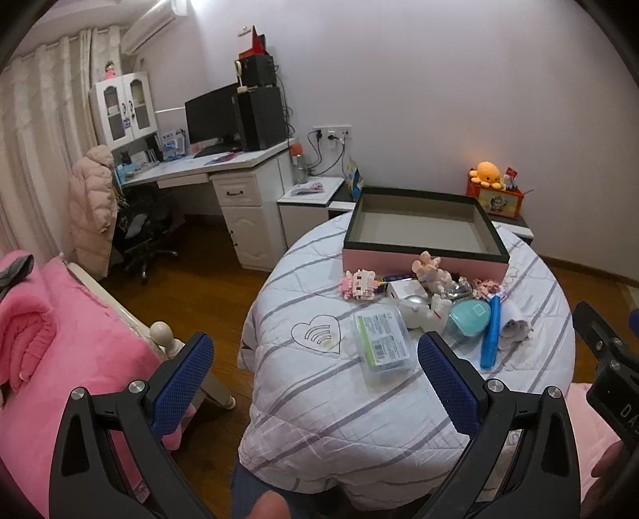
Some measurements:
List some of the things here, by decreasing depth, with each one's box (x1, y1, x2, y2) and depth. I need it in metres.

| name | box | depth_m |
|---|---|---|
| black computer monitor | [185, 83, 238, 146] | 1.369 |
| black computer tower | [233, 87, 288, 151] | 1.183 |
| black computer tower | [239, 54, 277, 88] | 1.017 |
| orange octopus plush | [469, 162, 506, 190] | 0.995 |
| pink black open box | [343, 187, 510, 282] | 0.486 |
| pink plush toy | [339, 270, 380, 300] | 0.343 |
| white small box | [387, 279, 428, 300] | 0.332 |
| pink plush toy | [412, 251, 452, 295] | 0.315 |
| white animal figurine | [398, 294, 452, 334] | 0.279 |
| teal round container | [445, 299, 490, 343] | 0.264 |
| clear plastic box | [353, 305, 416, 373] | 0.257 |
| blue cylindrical tube | [480, 295, 500, 368] | 0.233 |

